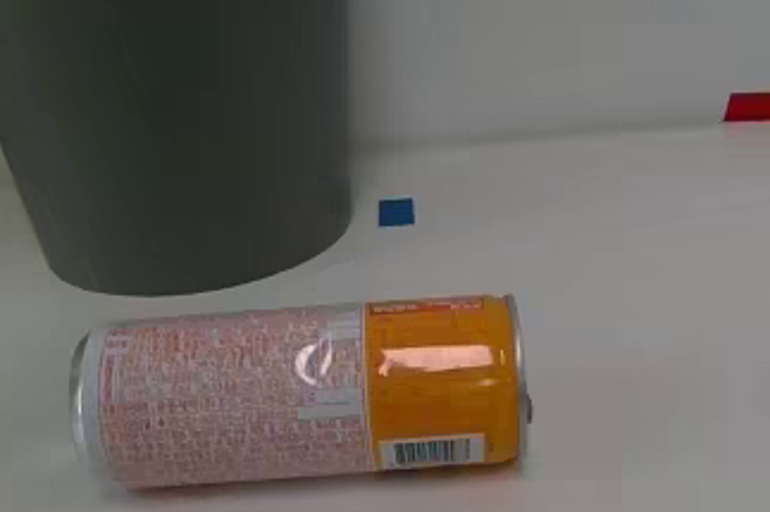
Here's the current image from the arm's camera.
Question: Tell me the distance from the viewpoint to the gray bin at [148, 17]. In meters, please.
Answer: Roughly 0.357 m from the viewpoint.

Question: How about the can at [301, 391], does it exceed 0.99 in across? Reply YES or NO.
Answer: YES

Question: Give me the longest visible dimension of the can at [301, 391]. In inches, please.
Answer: About 5.1 in, I think.

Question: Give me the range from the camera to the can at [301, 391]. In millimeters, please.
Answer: 270 mm or so.

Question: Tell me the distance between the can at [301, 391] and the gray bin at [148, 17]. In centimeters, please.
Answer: Just about 17.7 cm.

